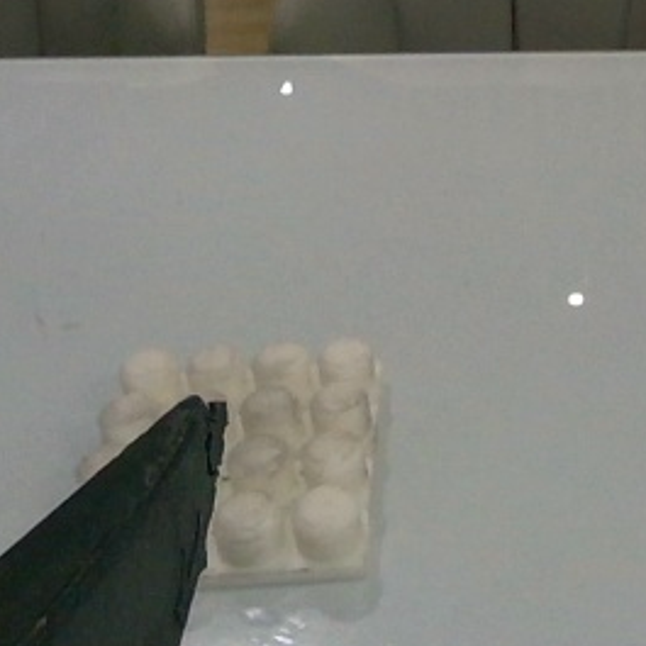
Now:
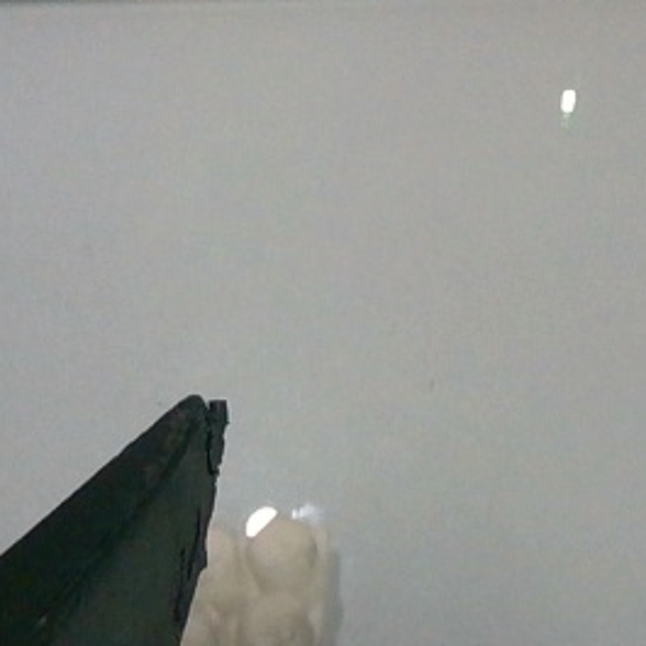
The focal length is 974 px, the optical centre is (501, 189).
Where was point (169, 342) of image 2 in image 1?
[248, 257]
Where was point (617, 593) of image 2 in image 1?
[621, 404]
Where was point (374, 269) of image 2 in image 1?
[418, 216]
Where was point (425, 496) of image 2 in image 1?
[461, 346]
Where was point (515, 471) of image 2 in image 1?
[536, 333]
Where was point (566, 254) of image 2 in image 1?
[578, 208]
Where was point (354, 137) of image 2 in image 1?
[401, 139]
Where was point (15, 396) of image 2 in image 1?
[121, 286]
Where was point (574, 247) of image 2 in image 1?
[584, 204]
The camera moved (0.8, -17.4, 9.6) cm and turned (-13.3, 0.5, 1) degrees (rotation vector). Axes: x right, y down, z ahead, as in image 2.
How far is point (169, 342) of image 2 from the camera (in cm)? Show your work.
In image 1: (248, 257)
Lens distortion: small
Corrected for the turn = (248, 257) rotated by (13.3, -0.5, -1) degrees = (235, 34)
Disparity in y = 34 - 342 = -308 px
Pixels from centre = 34 - 189 = -155 px
Depth = (focal length * move down - pixels from centre * move ahead) / disparity = (974 * (-17.4) - (-155) * 9.6) / (-308) = (-16947.6 - (-1488)) / (-308) = -15459.6 / (-308) = 50.2 cm
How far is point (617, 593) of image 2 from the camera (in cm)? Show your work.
In image 1: (621, 404)
Lens distortion: small
Corrected for the turn = (621, 404) rotated by (13.3, -0.5, -1) degrees = (611, 172)
Disparity in y = 172 - 593 = -421 px
Pixels from centre = 172 - 189 = -17 px
Depth = (focal length * move down - pixels from centre * move ahead) / disparity = (974 * (-17.4) - (-17) * 9.6) / (-421) = (-16947.6 - (-163.2)) / (-421) = -16784.4 / (-421) = 39.9 cm
